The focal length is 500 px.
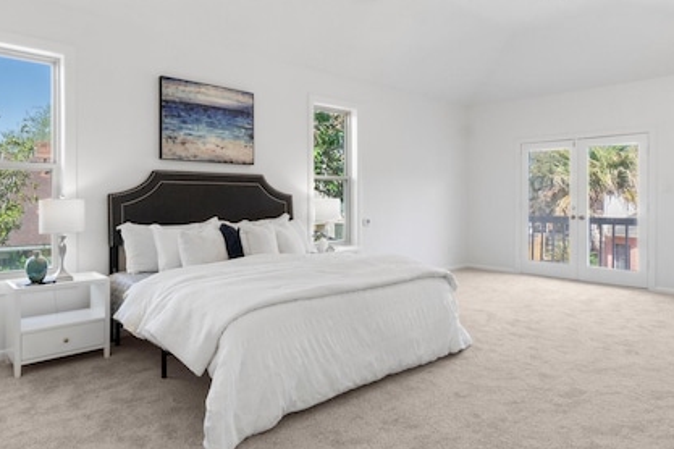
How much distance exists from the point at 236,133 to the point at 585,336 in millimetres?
3552

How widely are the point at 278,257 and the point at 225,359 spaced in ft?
5.20

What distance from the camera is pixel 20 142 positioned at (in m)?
3.63

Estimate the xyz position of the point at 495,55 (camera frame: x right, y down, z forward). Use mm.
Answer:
(1999, -2149, 6271)

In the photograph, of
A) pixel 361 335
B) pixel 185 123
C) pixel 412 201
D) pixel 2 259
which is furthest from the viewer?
pixel 412 201

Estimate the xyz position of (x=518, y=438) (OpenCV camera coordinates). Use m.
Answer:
(0.86, 1.02, 2.44)

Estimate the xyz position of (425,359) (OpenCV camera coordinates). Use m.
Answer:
(0.59, 0.89, 3.37)

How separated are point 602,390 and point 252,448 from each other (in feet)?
6.86

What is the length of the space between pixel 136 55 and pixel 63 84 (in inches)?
26.0

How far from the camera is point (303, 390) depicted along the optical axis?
2.62m

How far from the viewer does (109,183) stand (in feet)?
13.0

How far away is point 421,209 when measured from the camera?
6906mm

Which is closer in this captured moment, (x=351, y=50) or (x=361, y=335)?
(x=361, y=335)

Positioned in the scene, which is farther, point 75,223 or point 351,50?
point 351,50

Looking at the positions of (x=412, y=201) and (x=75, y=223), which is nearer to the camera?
(x=75, y=223)

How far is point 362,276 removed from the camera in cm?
325

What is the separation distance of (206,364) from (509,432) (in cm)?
153

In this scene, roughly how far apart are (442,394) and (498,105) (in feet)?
18.1

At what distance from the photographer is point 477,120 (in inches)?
299

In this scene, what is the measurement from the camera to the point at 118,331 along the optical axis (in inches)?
150

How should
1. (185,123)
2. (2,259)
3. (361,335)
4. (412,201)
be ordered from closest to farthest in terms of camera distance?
(361,335) < (2,259) < (185,123) < (412,201)

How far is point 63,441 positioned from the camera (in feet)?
7.69

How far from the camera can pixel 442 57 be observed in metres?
6.02
